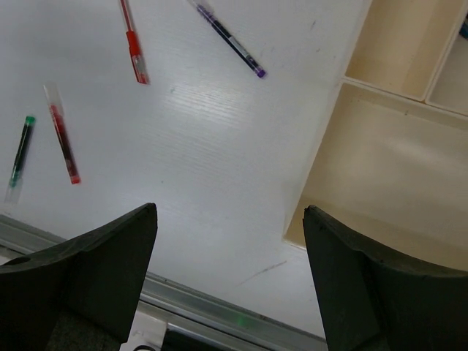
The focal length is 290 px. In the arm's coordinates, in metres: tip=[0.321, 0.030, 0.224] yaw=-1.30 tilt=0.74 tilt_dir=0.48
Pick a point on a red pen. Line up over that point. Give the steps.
Red pen: at (134, 44)
Going straight down, the gripper lands at: (269, 163)
Gap right in the picture ≈ -0.172 m
Gap up in the picture ≈ 0.148 m
Picture right, in the arm's axes = (cos(yaw), sin(yaw)) = (cos(-1.30), sin(-1.30)) = (0.267, -0.964)
Picture up, in the arm's axes = (-sin(yaw), cos(yaw)) = (0.964, 0.267)
Move = gap right · picture right + gap up · picture up = -0.172 · (0.267, -0.964) + 0.148 · (0.964, 0.267) = (0.097, 0.205) m
Goal = tip + move = (0.321, 0.030) + (0.097, 0.205) = (0.418, 0.235) m
Distance to move = √(0.097² + 0.205²) = 0.227 m
Lined up before moving (within 0.02 m)? 0.227 ≥ 0.02, so no
